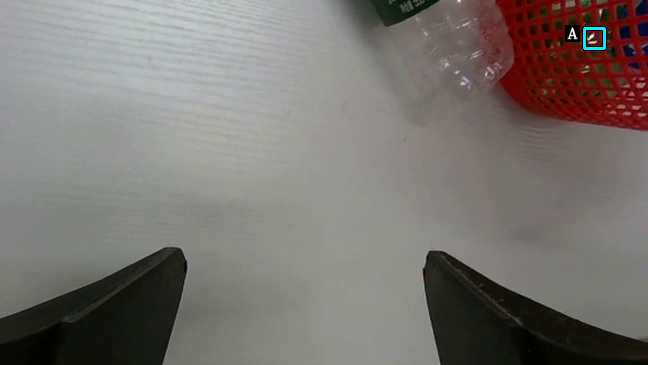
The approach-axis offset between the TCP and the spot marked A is 165 millimeters.
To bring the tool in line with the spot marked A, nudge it right.
